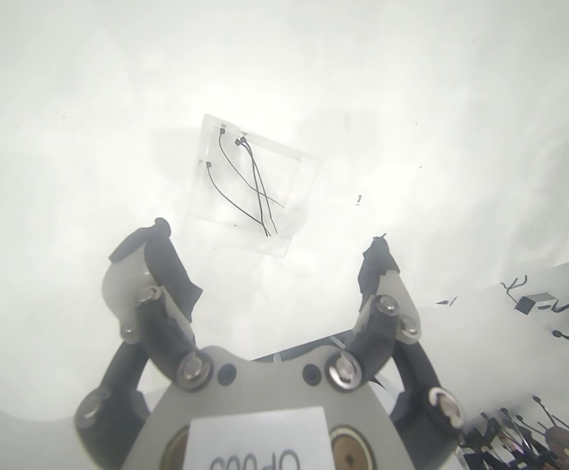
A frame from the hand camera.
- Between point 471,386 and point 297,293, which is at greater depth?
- Point 471,386 is the farther one.
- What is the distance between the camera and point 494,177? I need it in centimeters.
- Estimated at 25.0 centimetres.
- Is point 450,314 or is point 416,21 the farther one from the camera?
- Point 450,314, I'd say.
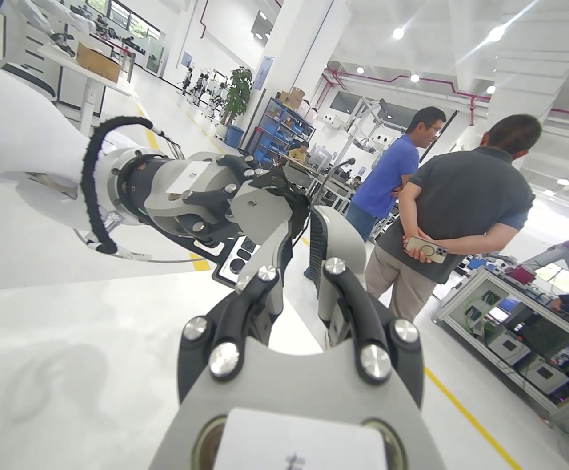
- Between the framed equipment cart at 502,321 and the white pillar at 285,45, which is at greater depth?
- The white pillar is the farther one.
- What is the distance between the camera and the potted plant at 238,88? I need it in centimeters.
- Estimated at 490.2 centimetres.
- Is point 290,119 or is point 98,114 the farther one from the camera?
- Point 290,119, I'd say.
